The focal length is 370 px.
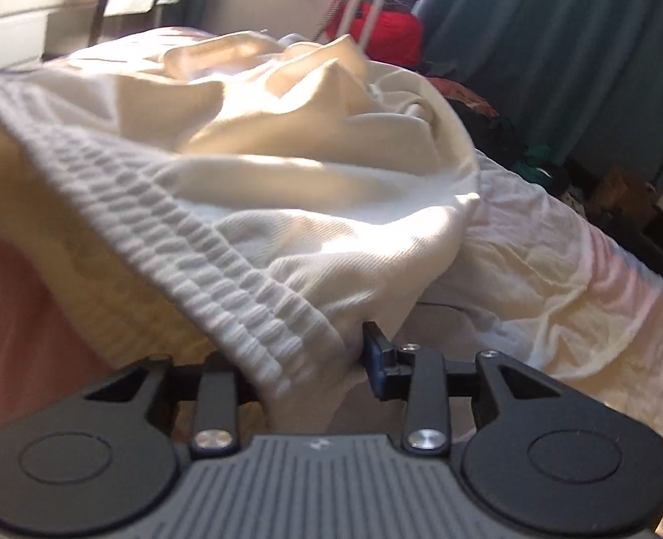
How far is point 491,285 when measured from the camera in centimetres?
33.2

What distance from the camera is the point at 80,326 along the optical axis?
118 mm

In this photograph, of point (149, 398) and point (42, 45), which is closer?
point (149, 398)

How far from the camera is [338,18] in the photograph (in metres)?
1.03

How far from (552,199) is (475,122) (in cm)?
52.6

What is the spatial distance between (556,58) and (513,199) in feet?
3.85

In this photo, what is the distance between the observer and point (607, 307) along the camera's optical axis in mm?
405

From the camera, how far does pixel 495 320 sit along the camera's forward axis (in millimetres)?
297

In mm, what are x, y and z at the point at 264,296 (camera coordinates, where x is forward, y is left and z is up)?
(102, 19, -8)

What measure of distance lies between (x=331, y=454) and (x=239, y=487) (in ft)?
0.05

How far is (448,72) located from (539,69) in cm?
40.8

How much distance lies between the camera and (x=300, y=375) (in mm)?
101

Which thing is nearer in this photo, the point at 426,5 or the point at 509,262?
the point at 509,262

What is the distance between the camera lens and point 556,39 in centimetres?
107.8

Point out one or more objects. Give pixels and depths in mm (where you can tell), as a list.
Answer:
- waistband (198,238)
- pink sheet (560,276): 412 mm
- garment (294,139)

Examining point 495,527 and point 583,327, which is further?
point 583,327

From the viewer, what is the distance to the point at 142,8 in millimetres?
1089

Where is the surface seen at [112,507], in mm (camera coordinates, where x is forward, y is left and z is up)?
(37, 31, -35)
